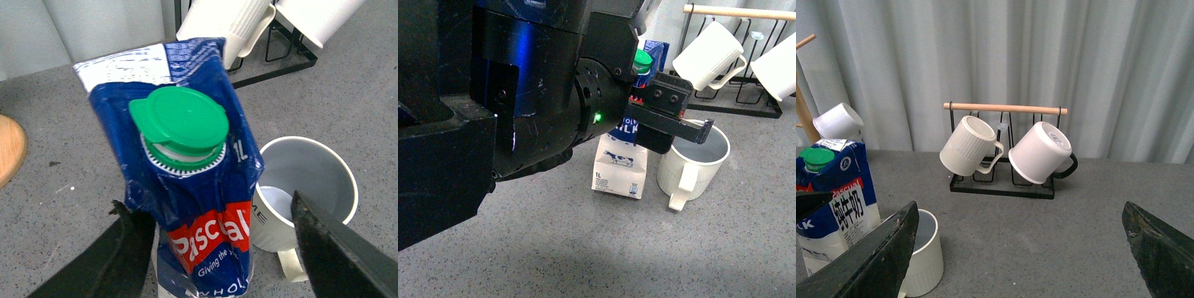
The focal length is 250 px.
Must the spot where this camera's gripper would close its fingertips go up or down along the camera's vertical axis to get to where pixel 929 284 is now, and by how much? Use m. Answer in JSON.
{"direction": "down", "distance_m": 0.163}

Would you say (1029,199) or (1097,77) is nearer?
(1029,199)

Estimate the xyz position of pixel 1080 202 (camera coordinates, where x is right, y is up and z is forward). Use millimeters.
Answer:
(177, -104, 513)

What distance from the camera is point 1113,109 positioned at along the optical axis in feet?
1.99

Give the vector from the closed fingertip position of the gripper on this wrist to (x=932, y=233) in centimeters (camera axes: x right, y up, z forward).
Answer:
(-9.9, -9.6, 25.9)

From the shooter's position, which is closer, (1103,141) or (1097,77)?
(1097,77)

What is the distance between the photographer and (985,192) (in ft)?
1.76

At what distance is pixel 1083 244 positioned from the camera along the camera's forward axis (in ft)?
1.38

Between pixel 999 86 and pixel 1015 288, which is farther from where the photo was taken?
pixel 999 86

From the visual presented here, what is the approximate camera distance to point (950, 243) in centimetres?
42.4

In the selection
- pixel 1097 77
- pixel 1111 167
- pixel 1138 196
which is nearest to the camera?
pixel 1138 196

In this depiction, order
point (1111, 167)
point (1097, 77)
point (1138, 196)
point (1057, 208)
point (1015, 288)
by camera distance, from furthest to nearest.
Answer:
point (1111, 167)
point (1097, 77)
point (1138, 196)
point (1057, 208)
point (1015, 288)

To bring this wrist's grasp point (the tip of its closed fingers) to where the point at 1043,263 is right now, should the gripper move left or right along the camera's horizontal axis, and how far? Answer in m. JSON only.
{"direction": "right", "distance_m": 0.068}

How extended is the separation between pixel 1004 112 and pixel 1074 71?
21.7 cm

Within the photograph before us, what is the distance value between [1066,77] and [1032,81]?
82mm

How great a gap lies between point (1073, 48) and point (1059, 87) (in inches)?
3.64

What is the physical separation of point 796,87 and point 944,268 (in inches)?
17.19

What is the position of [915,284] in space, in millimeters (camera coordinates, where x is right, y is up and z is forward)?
(-105, -176, 325)

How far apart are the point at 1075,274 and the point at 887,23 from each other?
60.9 cm

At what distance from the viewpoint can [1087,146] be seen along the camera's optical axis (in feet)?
2.21

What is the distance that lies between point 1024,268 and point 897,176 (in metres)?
0.37

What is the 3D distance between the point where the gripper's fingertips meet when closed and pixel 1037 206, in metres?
0.42

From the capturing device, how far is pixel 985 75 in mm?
592

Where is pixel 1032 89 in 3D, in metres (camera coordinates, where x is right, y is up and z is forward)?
(0.093, 0.158, 0.626)

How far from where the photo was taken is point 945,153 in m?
0.49

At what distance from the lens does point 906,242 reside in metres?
0.09

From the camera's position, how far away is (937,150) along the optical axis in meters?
0.70
